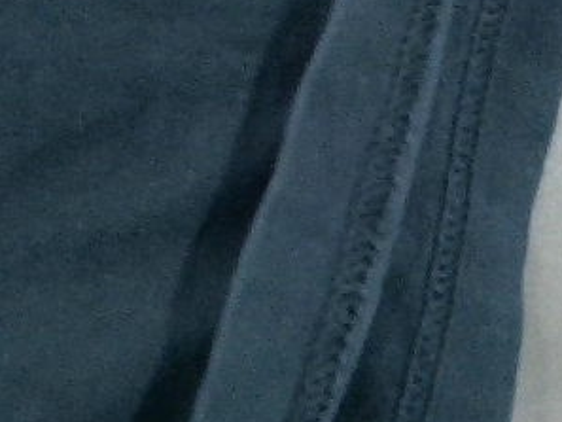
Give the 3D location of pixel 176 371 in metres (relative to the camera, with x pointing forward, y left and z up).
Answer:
(0.143, 0.017, -0.026)

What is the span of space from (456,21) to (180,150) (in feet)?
0.169

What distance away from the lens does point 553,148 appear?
157mm

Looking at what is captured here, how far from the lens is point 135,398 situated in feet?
0.467

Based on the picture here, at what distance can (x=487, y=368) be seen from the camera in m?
0.146

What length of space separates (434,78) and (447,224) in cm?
2.5

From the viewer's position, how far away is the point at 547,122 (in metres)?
0.153

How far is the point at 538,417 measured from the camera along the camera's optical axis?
0.157m

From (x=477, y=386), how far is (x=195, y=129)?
0.207 feet

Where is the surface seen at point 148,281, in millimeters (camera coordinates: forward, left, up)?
(143, 21, -11)

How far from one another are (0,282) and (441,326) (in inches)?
2.81

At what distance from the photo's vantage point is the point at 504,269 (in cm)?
14.9

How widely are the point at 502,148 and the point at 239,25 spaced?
5.0cm

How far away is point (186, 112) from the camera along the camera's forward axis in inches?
5.65

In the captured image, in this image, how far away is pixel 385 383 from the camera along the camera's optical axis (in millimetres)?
142

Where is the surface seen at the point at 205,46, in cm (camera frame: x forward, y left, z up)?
(14.4, 1.2, 2.7)

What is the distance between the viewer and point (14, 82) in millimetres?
141
